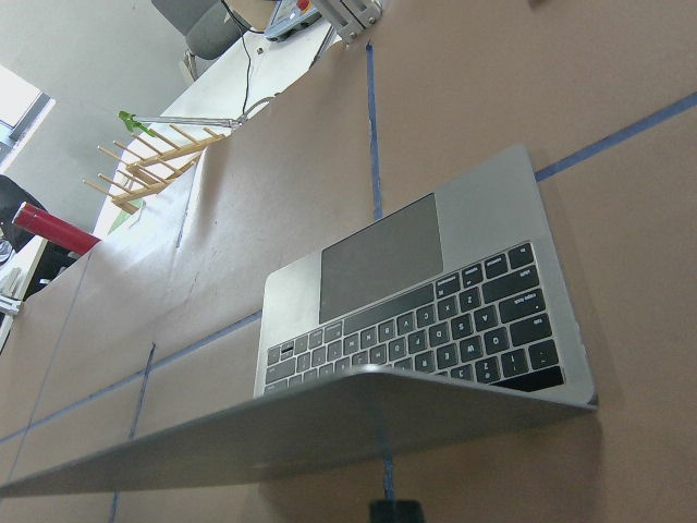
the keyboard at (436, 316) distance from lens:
38.2 cm
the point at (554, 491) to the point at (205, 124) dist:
112.0 cm
